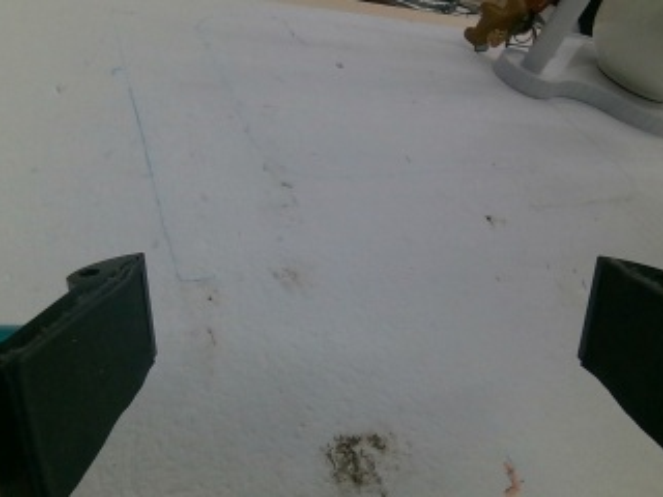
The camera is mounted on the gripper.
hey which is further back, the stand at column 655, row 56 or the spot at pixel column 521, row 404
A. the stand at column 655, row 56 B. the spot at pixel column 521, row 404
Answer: A
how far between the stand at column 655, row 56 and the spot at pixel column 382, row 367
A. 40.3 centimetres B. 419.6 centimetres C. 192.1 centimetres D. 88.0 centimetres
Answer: A
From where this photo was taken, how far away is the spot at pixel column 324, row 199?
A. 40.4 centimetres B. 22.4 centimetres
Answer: B
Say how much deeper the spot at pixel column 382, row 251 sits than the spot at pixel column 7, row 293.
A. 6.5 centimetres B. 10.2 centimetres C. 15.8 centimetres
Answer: A
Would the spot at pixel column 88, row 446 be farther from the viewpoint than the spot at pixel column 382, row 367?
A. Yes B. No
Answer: B
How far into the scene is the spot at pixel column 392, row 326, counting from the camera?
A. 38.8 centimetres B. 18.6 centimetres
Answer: B
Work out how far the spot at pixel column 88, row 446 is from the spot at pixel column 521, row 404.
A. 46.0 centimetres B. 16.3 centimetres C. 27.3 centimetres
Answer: B
